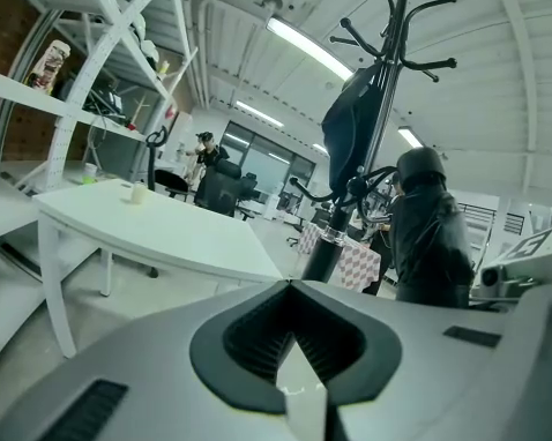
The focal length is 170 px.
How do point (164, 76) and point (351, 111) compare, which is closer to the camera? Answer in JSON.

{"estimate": "point (351, 111)"}

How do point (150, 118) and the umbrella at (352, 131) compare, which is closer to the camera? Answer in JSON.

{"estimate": "umbrella at (352, 131)"}

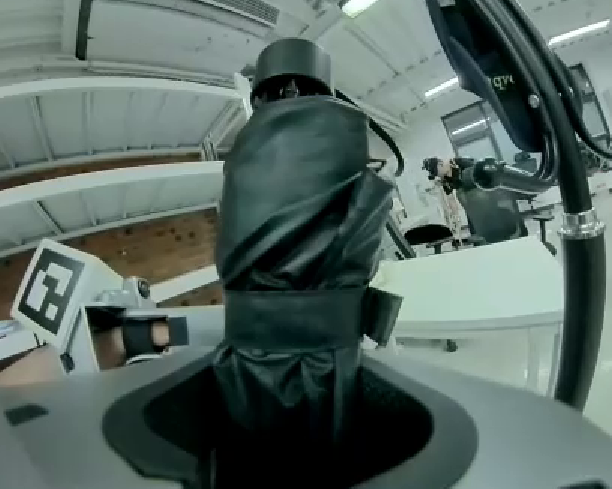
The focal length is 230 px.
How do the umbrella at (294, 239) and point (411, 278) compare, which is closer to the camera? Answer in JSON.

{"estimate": "umbrella at (294, 239)"}

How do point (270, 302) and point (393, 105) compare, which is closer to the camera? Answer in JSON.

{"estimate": "point (270, 302)"}

